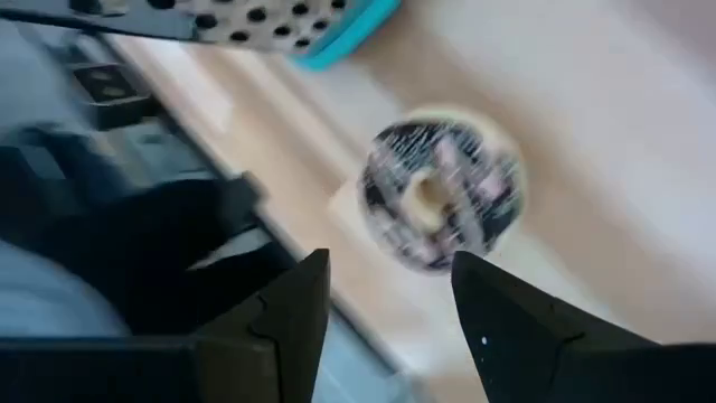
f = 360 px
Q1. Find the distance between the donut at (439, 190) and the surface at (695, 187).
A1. Around 10.0 cm

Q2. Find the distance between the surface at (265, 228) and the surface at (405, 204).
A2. Around 14.9 cm

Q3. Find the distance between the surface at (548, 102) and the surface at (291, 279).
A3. Around 13.9 cm

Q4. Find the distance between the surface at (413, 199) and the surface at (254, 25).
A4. Around 10.3 cm

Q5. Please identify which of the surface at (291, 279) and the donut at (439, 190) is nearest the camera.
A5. The surface at (291, 279)

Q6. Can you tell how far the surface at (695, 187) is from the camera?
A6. Around 14.4 cm

